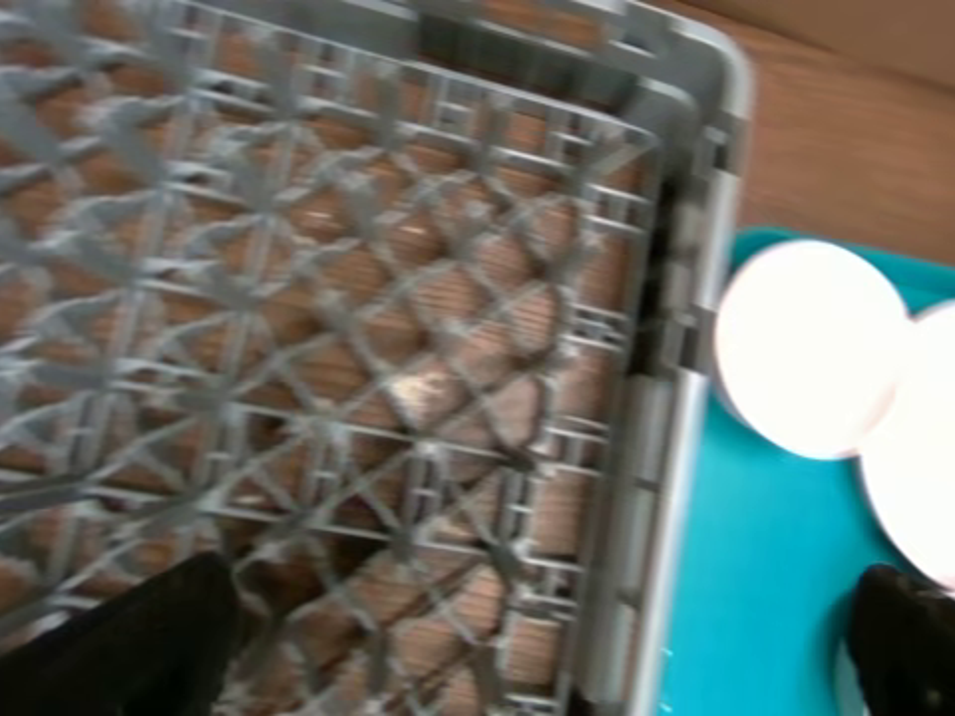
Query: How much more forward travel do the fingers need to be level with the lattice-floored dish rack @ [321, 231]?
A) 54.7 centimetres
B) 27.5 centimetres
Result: B
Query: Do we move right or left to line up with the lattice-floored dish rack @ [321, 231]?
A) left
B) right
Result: A
